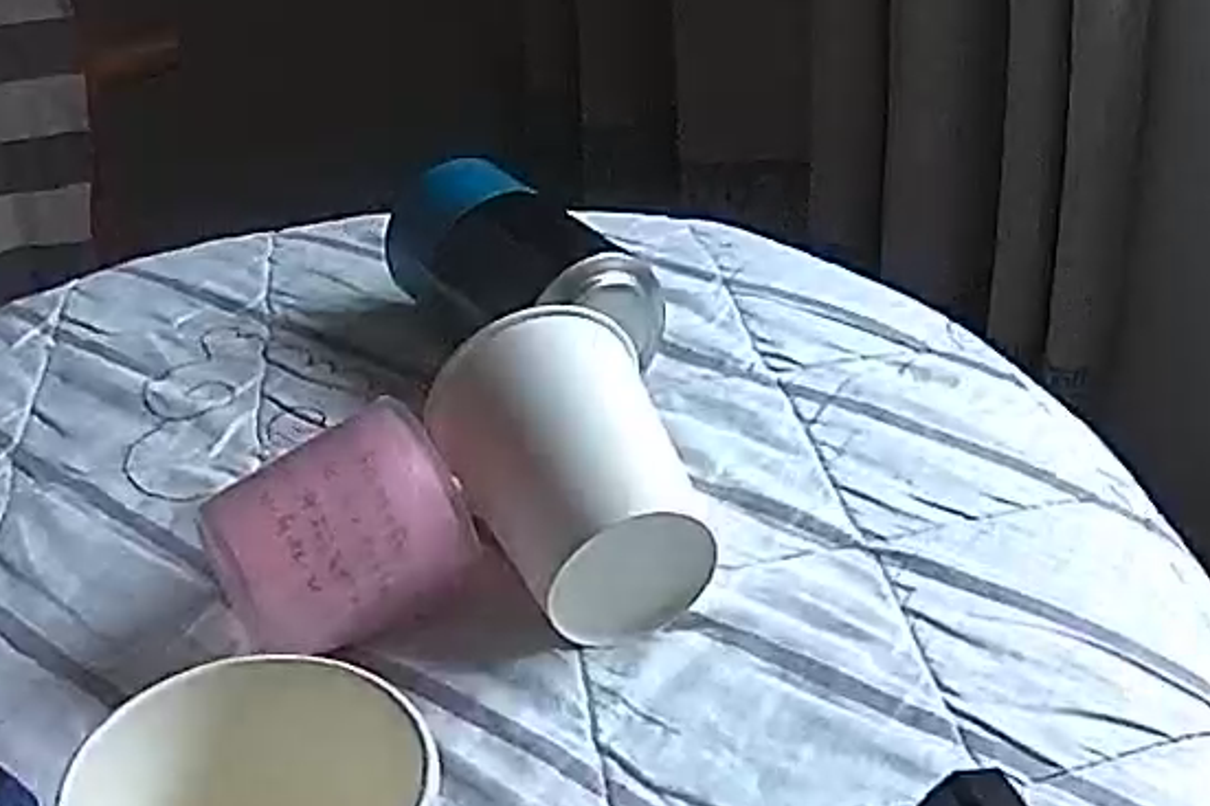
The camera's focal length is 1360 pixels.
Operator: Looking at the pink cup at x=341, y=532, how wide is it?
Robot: 72 millimetres
